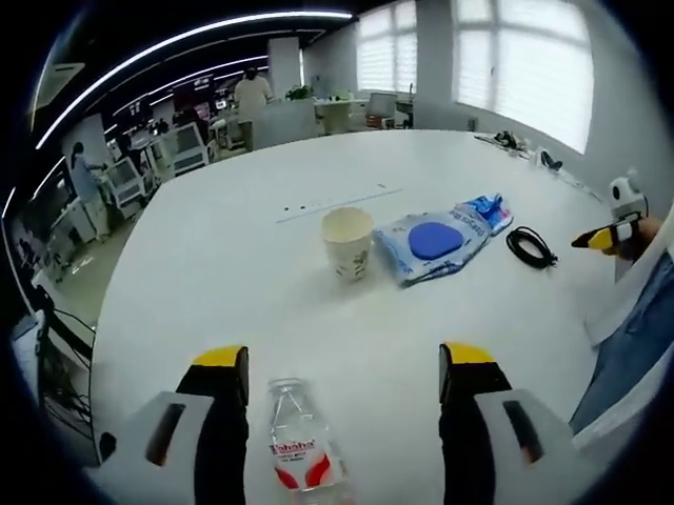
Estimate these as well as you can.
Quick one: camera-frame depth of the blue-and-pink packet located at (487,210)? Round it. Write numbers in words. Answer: Thirty-eight centimetres
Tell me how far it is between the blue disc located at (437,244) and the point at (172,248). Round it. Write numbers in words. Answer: Fifty-one centimetres
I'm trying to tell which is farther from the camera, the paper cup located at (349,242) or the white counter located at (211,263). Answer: The white counter
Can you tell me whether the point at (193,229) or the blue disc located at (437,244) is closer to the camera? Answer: The blue disc located at (437,244)
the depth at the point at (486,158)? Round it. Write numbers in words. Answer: Seventy-six centimetres
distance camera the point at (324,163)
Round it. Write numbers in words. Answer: Sixty-four centimetres
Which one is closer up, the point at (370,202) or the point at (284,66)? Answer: The point at (370,202)
